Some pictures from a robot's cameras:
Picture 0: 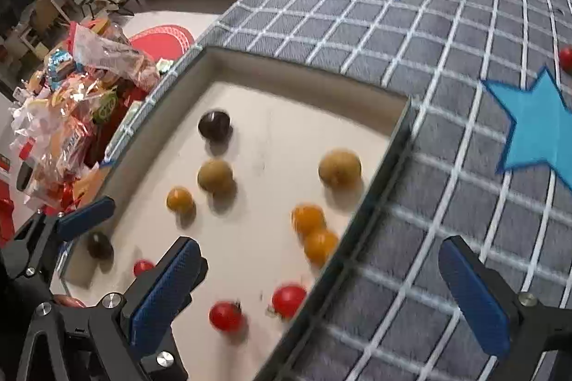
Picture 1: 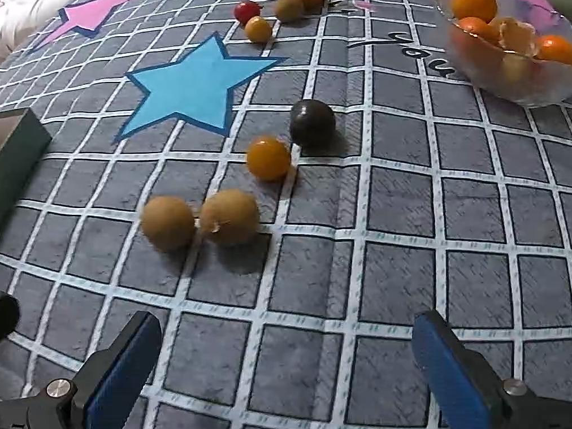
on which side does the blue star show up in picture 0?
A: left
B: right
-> B: right
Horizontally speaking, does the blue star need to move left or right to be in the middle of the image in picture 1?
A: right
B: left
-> A: right
